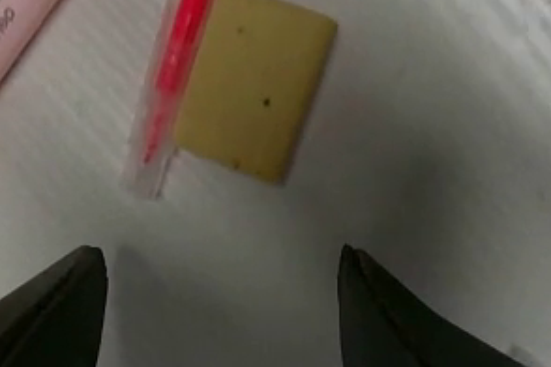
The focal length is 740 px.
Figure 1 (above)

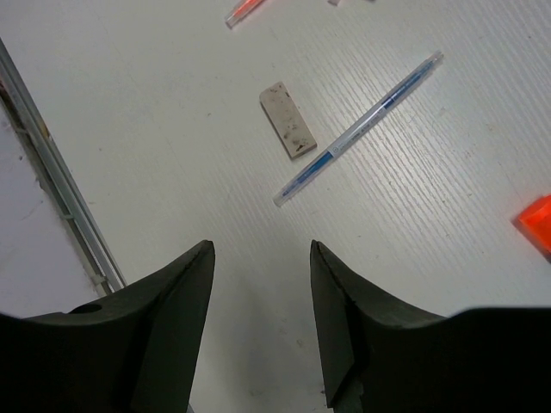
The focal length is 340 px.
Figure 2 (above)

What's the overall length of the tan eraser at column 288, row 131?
2.2 inches
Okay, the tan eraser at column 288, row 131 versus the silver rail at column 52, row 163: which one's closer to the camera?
the tan eraser
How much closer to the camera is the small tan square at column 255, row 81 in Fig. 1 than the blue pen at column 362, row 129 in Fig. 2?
4.1 inches
